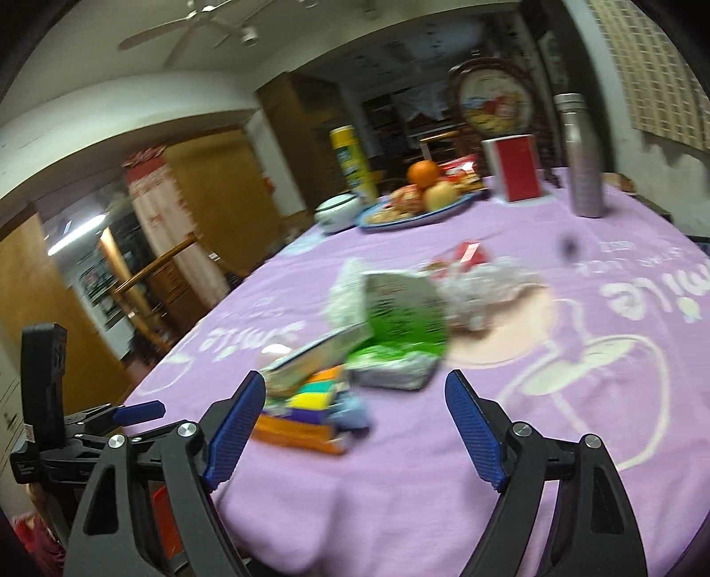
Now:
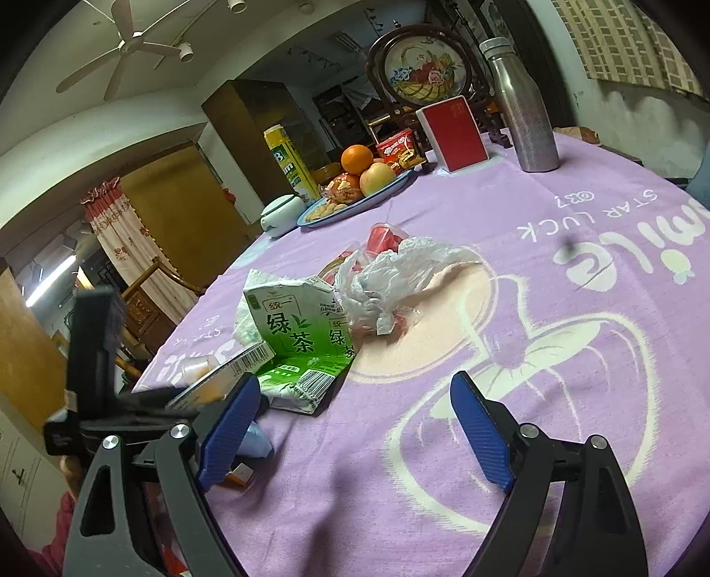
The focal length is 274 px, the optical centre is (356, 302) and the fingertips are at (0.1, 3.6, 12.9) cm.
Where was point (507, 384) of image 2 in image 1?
[572, 374]
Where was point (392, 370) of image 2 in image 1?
[484, 359]
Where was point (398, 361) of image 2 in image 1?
[488, 352]
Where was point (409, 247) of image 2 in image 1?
[505, 264]
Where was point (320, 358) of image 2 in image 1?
[415, 344]
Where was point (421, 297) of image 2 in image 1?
[500, 306]
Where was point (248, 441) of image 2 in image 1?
[351, 414]
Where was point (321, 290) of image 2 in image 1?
[431, 285]
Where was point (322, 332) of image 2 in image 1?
[420, 321]
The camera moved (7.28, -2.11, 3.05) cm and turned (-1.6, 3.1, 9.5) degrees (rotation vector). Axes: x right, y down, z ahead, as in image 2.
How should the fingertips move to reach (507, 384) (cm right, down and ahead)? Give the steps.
Match in image 1: (572, 374)
Lens distortion: noticeable, but triangulation still works here
Corrected for the turn = (572, 374) rotated by (1.6, -3.1, -9.5) degrees = (556, 330)
Disparity in y = 330 - 384 = -54 px
Pixels from centre = 330 - 302 = 28 px
Depth = (focal length * move down - pixels from centre * move ahead) / disparity = (274 * (-2.11) - 28 * 3.05) / (-54) = (-578.14 - 85.4) / (-54) = -663.54 / (-54) = 12.3 cm
Right of the camera ~ 7.9 cm
Down from the camera ~ 4.3 cm
From the fingertips = (right, down, depth) - fingertips = (7.9, 4.3, 12.3) - (0.1, 3.6, 12.9) = (7.8, 0.7, -0.6) cm
Would the fingertips close on that exact spot? no
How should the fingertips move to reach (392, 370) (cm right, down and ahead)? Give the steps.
Match in image 1: (484, 359)
Lens distortion: too large to triangulate
Depth ~ 17.2 cm
Right of the camera = (x - centre x) * depth / focal length = (392 - 356) * 17.2 / 274 = 2.3 cm
Down from the camera = (y - centre y) * depth / focal length = (370 - 302) * 17.2 / 274 = 4.3 cm
From the fingertips = (right, down, depth) - fingertips = (2.3, 4.3, 17.2) - (0.1, 3.6, 12.9) = (2.2, 0.7, 4.3) cm
Would the fingertips close on that exact spot? no
